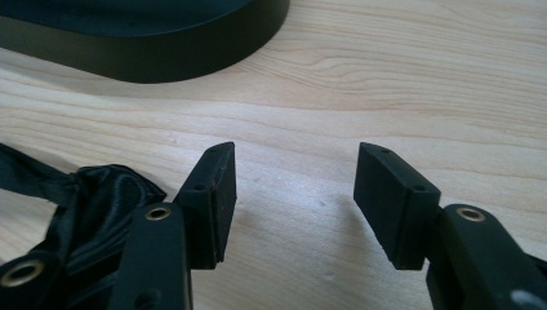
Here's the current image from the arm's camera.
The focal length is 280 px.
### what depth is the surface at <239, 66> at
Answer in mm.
About 159 mm

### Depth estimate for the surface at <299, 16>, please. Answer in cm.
About 18.0 cm

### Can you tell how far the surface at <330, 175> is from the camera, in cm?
About 12.4 cm

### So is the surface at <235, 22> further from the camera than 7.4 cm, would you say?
Yes

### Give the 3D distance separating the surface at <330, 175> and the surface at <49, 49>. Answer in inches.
About 6.6 in

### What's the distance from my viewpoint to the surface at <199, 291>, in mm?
About 102 mm

